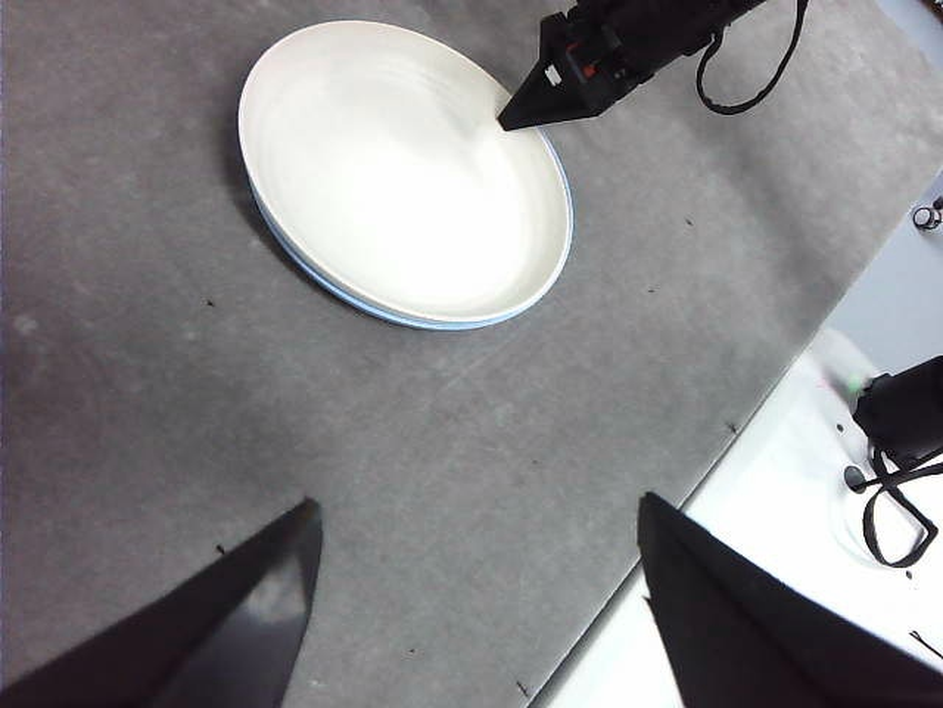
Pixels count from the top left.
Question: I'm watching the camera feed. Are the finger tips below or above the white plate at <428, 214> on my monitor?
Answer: In the image, the finger tips are below the white plate at <428, 214>.

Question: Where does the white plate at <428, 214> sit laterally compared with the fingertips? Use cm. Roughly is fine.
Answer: Close to 3 centimeters to the left.

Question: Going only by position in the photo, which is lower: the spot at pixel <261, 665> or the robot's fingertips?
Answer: The spot at pixel <261, 665> is lower in the photo.

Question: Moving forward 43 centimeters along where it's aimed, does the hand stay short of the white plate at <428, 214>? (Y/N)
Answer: N

